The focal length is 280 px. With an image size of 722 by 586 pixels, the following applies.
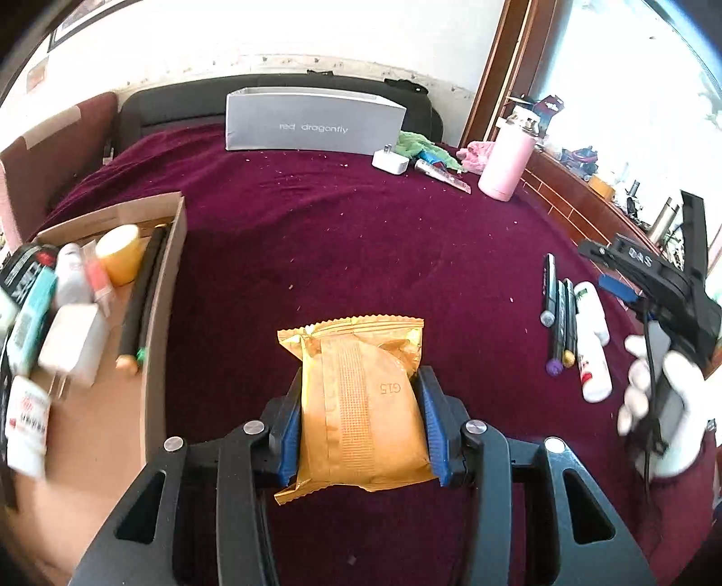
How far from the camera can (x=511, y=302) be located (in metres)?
0.23

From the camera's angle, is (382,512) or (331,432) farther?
(382,512)

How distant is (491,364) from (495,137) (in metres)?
1.43

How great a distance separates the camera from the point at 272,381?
0.476 feet

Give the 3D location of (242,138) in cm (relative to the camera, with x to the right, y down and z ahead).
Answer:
(-18.5, -25.6, 34.3)

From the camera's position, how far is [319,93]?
17.37 inches

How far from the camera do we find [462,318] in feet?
0.68

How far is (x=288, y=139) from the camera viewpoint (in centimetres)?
36.4

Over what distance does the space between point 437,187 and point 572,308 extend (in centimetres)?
26.2

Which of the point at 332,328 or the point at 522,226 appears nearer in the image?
the point at 332,328

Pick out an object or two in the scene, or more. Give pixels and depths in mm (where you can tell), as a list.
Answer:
- tube (442, 174): 404 mm
- white charger (75, 345)
- gold foil snack packet (361, 406): 90 mm
- markers (560, 316): 217 mm
- yellow tape roll (120, 253)
- maroon cloth (339, 235): 247 mm

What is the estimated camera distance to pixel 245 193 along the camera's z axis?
271 millimetres

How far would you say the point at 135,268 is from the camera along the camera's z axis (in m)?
0.16

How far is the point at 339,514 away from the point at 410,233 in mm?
250

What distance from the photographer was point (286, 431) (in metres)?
0.08

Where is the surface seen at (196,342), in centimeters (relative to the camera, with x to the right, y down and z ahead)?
(-10.2, 2.4, 14.8)

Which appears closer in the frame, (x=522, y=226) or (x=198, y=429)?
(x=198, y=429)

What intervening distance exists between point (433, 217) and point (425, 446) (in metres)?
0.28
